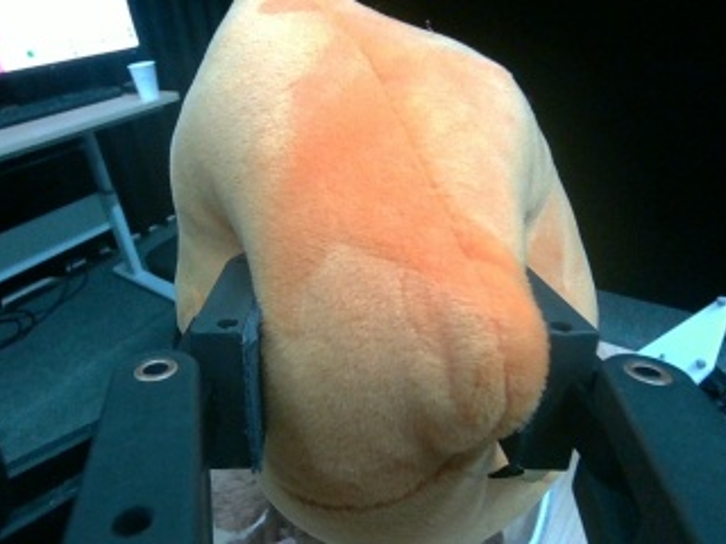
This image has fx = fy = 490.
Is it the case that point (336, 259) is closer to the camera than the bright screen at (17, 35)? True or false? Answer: True
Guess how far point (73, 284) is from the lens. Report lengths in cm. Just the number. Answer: 196
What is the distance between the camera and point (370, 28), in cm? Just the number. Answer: 10
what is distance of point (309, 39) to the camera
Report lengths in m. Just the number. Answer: 0.09
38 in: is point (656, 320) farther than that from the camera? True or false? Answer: True
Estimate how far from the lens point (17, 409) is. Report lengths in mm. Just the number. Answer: 1388
